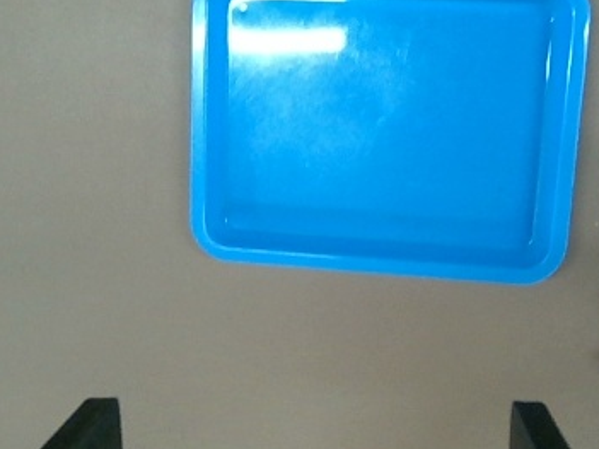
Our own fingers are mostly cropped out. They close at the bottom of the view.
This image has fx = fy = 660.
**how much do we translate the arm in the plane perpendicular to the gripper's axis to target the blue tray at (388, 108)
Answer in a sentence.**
Pointing the fingers straight at the blue tray calls for a shift of 3.7 cm right and 9.6 cm up.

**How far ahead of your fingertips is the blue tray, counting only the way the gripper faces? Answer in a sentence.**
Along the tool axis, the blue tray sits beyond the tool tip by 43.7 cm.

